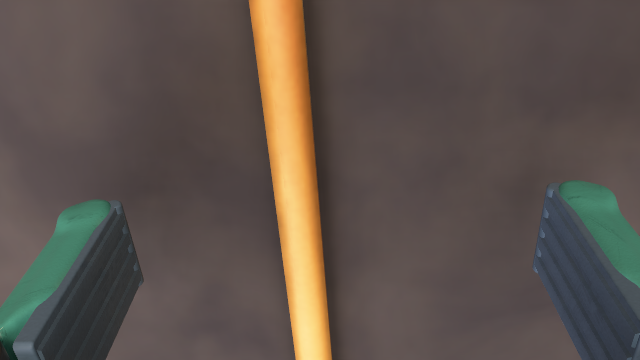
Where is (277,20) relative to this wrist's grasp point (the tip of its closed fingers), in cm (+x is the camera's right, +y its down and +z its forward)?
(-1.2, -4.6, -1.6)

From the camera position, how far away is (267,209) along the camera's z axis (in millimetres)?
158

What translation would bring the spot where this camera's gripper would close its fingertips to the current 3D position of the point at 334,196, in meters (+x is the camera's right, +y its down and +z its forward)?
(0.001, -0.008, 0.019)

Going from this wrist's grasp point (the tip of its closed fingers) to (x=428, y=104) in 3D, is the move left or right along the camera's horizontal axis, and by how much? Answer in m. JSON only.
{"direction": "right", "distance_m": 0.024}

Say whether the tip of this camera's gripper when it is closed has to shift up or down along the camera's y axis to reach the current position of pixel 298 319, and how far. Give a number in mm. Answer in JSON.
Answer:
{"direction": "down", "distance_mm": 28}

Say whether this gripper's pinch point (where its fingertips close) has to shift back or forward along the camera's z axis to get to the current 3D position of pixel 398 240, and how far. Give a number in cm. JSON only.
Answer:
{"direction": "forward", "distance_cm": 2.7}

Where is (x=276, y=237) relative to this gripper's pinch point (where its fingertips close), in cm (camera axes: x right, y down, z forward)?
(-1.6, 0.4, 2.7)

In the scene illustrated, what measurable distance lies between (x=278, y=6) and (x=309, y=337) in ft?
0.32

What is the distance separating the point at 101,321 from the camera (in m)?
0.12

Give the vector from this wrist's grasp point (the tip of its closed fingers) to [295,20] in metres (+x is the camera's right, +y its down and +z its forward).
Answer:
(-0.008, -0.046, -0.015)

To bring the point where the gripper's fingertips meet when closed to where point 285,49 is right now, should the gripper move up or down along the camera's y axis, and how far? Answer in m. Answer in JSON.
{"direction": "up", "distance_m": 0.041}

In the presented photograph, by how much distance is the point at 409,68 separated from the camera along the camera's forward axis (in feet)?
0.45

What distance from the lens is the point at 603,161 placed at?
0.15 metres

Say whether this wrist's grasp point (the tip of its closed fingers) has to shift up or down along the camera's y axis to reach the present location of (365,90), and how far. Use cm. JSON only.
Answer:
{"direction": "up", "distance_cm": 3.4}

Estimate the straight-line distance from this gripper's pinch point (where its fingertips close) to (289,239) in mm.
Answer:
18

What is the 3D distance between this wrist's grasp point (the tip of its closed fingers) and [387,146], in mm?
28

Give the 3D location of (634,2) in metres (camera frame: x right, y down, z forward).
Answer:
(0.071, -0.040, 0.128)

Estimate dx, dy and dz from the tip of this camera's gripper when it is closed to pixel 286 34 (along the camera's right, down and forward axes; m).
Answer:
(-0.010, -0.043, -0.015)
